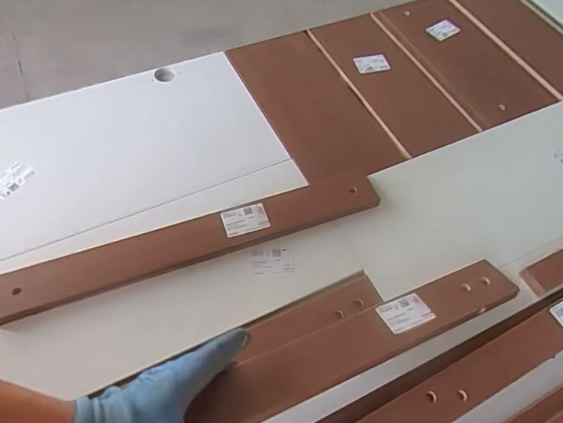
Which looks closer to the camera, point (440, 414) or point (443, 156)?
point (440, 414)

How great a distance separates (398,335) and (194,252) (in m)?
0.277

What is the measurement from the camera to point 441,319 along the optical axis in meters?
0.545

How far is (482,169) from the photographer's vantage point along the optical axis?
2.422 feet

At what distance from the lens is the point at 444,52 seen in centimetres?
92.0

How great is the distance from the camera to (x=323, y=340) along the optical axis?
50.6 cm

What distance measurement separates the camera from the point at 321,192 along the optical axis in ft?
2.199

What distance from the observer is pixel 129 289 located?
1.946 feet

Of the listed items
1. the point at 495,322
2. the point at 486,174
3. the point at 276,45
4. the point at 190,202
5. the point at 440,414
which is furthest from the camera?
the point at 276,45

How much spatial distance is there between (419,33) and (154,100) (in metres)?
0.543

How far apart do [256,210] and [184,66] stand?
13.66 inches

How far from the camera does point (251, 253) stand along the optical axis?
62.5cm

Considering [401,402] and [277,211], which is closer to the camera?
[401,402]

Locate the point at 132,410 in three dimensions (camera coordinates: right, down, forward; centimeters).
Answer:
(-12.1, 16.1, 37.2)

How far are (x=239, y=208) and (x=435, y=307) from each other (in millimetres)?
285

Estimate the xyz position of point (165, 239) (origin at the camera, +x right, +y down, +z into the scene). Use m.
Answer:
(-0.155, 0.038, 0.614)

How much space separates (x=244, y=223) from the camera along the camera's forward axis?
63.2 centimetres

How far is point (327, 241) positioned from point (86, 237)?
0.326 meters

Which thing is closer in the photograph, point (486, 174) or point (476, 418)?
point (476, 418)

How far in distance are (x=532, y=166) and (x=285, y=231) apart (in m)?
0.431

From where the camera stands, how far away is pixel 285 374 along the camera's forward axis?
47.5 centimetres

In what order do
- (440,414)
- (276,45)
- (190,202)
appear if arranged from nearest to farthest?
(440,414)
(190,202)
(276,45)

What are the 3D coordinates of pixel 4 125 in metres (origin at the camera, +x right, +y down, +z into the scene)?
(-0.444, -0.138, 0.731)
